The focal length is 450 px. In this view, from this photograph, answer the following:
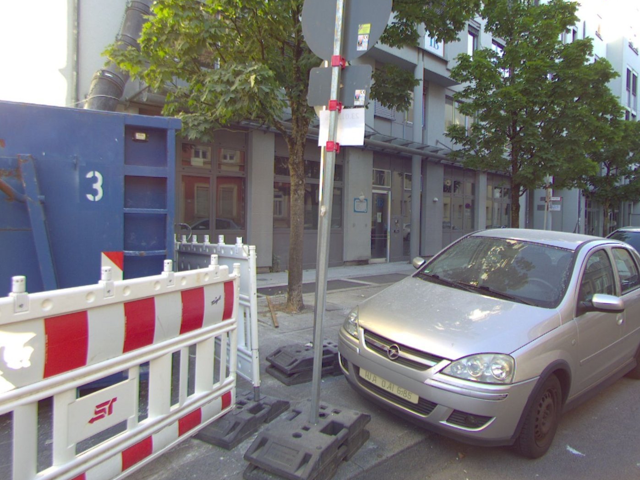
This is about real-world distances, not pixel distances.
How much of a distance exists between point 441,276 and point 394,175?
14.4 metres

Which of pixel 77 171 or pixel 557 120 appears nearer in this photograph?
pixel 77 171

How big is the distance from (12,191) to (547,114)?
486 inches

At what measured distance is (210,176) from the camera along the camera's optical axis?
10312 millimetres

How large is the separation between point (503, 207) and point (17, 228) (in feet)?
66.2

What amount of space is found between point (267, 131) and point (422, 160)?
687cm

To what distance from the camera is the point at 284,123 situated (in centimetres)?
680

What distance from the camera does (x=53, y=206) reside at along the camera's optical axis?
3.08 meters

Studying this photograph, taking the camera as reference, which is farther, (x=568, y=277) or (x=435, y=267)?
(x=435, y=267)

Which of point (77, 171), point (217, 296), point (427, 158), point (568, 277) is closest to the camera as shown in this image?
point (77, 171)

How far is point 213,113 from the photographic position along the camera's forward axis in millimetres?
5630

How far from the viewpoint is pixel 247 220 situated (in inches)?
438

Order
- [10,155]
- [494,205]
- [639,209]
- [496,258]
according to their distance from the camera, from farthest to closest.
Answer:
[639,209]
[494,205]
[496,258]
[10,155]

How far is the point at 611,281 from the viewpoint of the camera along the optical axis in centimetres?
406

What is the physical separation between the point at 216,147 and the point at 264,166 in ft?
4.35

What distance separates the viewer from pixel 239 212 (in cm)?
1095

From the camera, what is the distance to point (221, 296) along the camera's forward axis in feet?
25.9

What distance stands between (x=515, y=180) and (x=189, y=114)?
8267 millimetres

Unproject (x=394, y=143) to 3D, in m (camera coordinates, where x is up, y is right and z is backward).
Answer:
(2.65, 2.11, -12.90)

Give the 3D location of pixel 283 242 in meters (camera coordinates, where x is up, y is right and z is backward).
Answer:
(-0.04, -0.94, -11.93)

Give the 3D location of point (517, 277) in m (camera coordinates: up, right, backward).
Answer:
(-0.30, 1.65, -3.81)

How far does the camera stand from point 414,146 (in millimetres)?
13606

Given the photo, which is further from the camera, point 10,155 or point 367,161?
point 367,161
